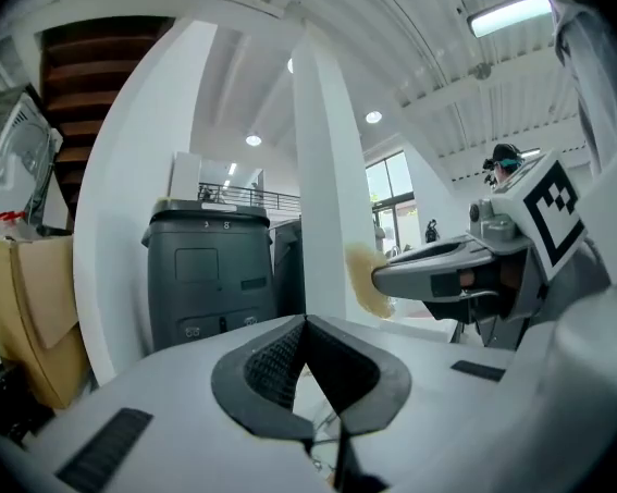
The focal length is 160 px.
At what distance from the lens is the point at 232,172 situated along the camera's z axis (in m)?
3.94

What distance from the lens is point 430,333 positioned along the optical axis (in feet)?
1.74

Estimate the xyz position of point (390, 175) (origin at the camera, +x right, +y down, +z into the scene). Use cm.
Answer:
(276.0, -235.1, 493.6)

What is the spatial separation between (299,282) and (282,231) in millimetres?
363

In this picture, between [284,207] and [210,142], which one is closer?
[210,142]

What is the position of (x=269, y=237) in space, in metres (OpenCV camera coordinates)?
(-0.197, -0.043, 0.809)

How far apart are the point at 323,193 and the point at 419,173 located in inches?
199.30

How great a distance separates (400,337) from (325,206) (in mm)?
584

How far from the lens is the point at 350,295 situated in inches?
22.05

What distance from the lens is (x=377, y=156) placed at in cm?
471.7

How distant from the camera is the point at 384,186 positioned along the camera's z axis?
5104 mm

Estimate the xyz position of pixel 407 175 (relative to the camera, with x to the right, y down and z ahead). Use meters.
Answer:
(3.126, -2.186, 4.474)

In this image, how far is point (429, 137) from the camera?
235.6 centimetres

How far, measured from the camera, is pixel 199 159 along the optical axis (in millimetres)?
1527

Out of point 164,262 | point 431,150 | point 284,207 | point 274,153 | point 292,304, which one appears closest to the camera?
point 164,262

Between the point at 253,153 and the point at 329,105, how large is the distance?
4003 mm

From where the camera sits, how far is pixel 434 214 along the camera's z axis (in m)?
3.89

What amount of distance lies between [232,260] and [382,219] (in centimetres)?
550.7

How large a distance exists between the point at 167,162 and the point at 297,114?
1.30 metres

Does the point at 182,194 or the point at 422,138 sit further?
the point at 422,138

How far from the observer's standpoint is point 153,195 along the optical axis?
34.82 inches

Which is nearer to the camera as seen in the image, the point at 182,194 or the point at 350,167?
the point at 350,167

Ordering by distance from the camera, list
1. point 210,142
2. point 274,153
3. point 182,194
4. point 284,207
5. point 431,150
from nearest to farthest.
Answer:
point 182,194
point 431,150
point 210,142
point 274,153
point 284,207
